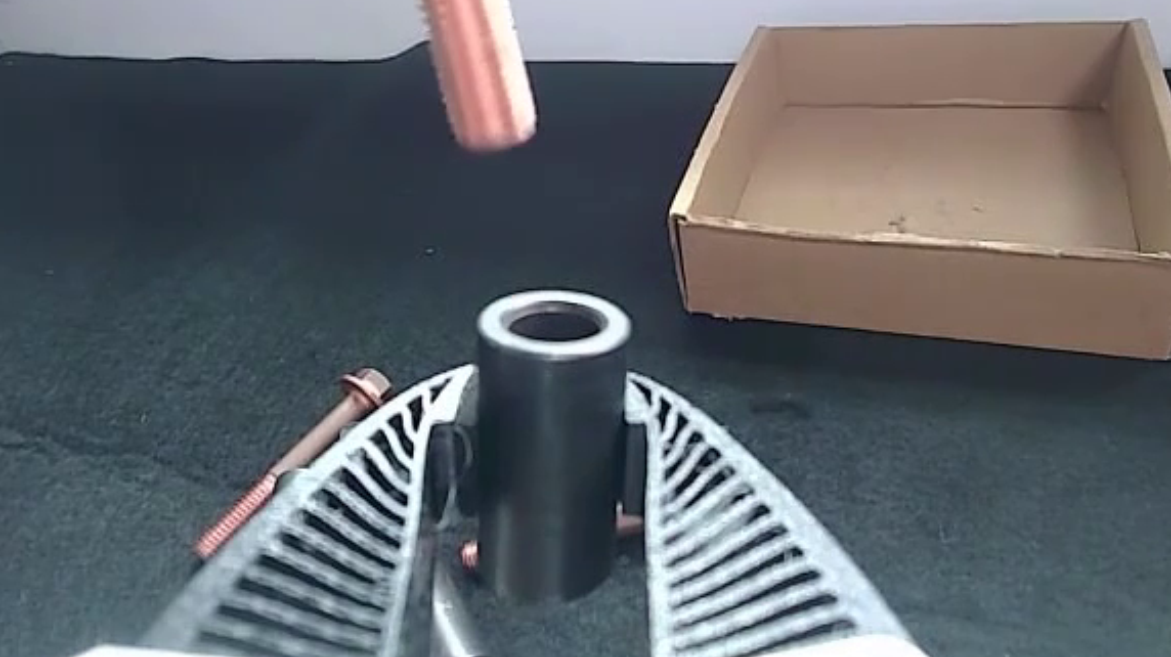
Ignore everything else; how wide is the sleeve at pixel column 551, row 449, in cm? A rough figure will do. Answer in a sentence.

The real-world width of the sleeve at pixel column 551, row 449 is close to 2 cm.

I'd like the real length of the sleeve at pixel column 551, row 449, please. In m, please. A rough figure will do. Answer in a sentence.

The true length of the sleeve at pixel column 551, row 449, not its pixel size, is 0.04 m.

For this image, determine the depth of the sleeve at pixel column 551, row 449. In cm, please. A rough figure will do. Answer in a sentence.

From the viewpoint of this photo, the sleeve at pixel column 551, row 449 is 12 cm away.

